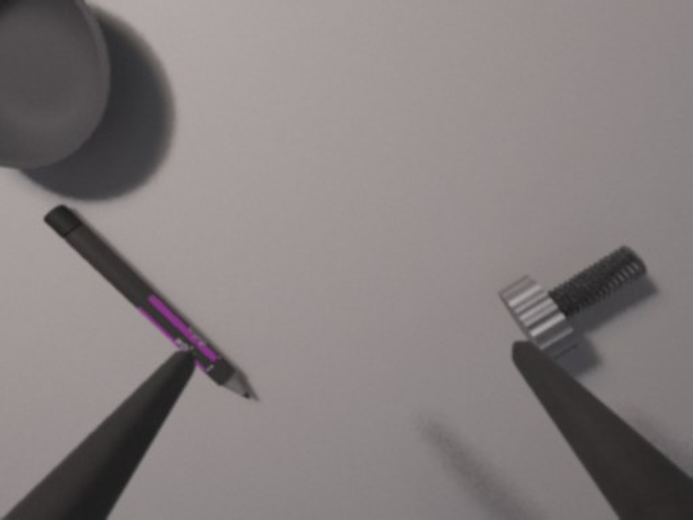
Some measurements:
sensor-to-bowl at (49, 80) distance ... 198 mm
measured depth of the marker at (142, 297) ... 219 mm
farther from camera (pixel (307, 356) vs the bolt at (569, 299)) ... pixel (307, 356)
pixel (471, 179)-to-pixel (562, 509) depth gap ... 54 mm
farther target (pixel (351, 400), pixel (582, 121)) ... pixel (351, 400)
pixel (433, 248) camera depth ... 226 mm
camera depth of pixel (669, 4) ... 199 mm
